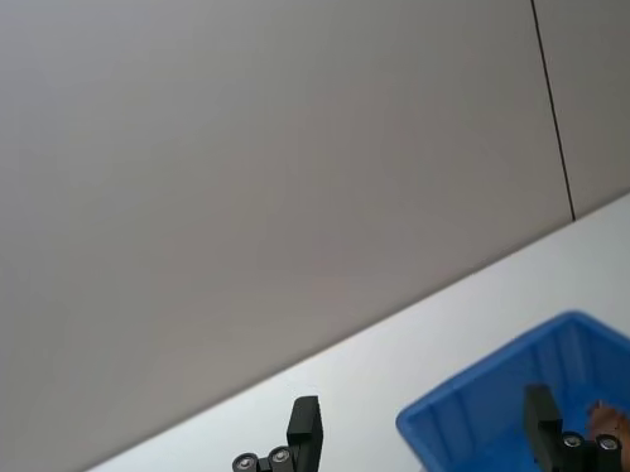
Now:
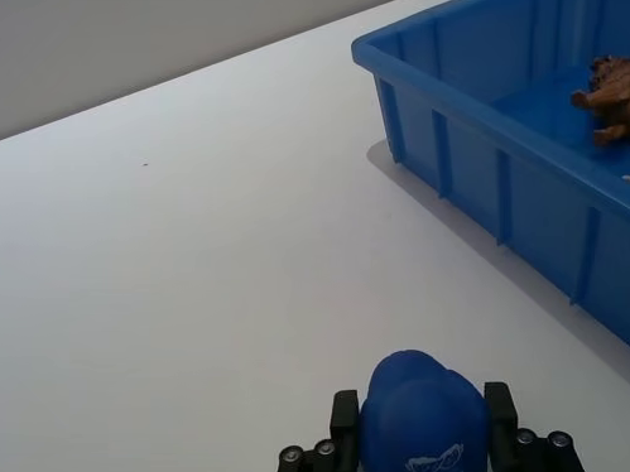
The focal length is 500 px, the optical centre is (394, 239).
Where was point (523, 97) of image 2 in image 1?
hidden
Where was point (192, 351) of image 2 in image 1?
out of view
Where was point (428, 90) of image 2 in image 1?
out of view
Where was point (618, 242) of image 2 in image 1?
out of view
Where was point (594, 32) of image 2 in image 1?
[592, 367]
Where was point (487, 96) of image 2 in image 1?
[510, 427]
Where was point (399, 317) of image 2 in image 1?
out of view
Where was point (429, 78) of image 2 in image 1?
out of view
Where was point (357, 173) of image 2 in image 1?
out of view
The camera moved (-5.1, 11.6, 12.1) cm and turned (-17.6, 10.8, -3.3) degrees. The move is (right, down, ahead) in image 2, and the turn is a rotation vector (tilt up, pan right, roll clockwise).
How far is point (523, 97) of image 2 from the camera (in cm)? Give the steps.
Same point in image 1: hidden, so can't triangulate
Depth ≈ 32.0 cm
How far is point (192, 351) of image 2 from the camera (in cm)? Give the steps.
Same point in image 1: out of view, so can't triangulate
Depth ≈ 21.4 cm
